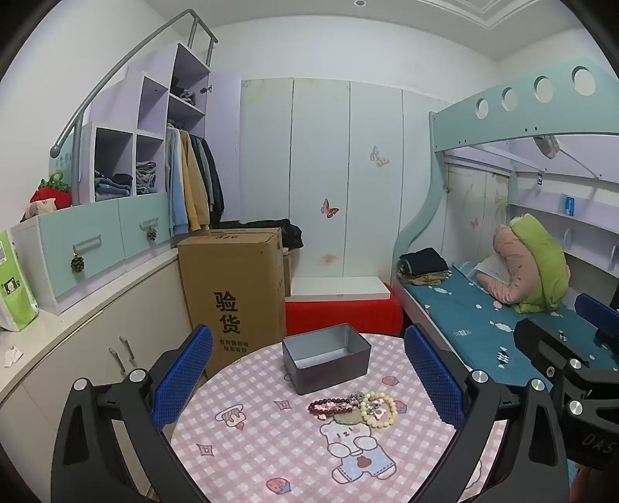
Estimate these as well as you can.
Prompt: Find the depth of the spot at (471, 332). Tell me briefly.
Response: That's 0.93 meters.

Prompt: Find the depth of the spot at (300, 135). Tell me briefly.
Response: That's 1.48 meters.

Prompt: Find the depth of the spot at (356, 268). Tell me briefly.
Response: That's 1.77 meters.

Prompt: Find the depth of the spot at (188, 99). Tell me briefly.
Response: That's 1.12 meters.

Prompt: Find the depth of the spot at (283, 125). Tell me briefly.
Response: That's 1.46 meters.

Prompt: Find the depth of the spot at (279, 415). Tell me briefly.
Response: That's 0.33 meters.

